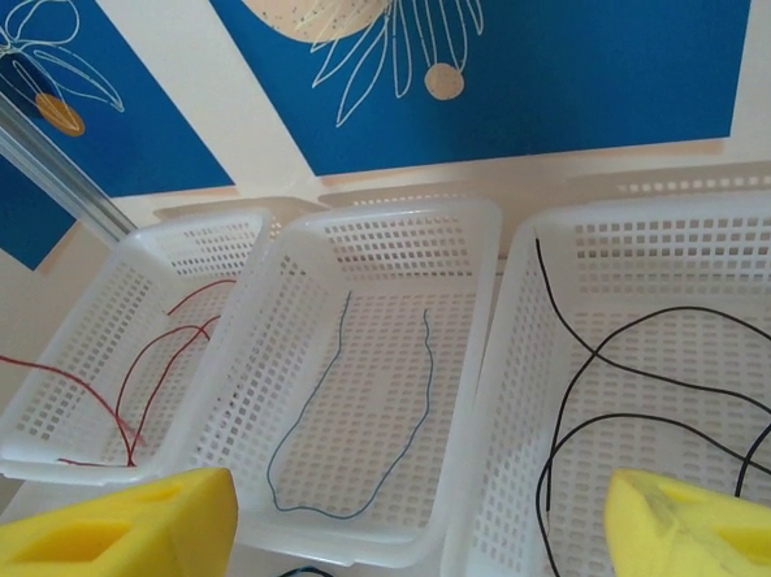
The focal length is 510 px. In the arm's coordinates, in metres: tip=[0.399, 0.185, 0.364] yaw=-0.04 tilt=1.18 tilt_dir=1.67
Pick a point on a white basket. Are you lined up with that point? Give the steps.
White basket: pixel (749, 256)
Where the gripper would land if lowered vertically: below the image
Error right in the image ≈ 0.197 m
Error up in the image ≈ 0.276 m
Image right, in the arm's axes = (cos(yaw), sin(yaw)) = (cos(-0.04), sin(-0.04)) = (0.999, -0.040)
Image up, in the arm's axes = (-sin(yaw), cos(yaw)) = (0.040, 0.999)
Move = error right · image right + error up · image up = 0.197 · (0.999, -0.040) + 0.276 · (0.040, 0.999) = (0.208, 0.268) m
Goal = tip + move = (0.399, 0.185) + (0.208, 0.268) = (0.607, 0.453) m
Distance to move = √(0.208² + 0.268²) = 0.339 m
Lined up (within 0.02 m)? 0.339 ≥ 0.02, so no
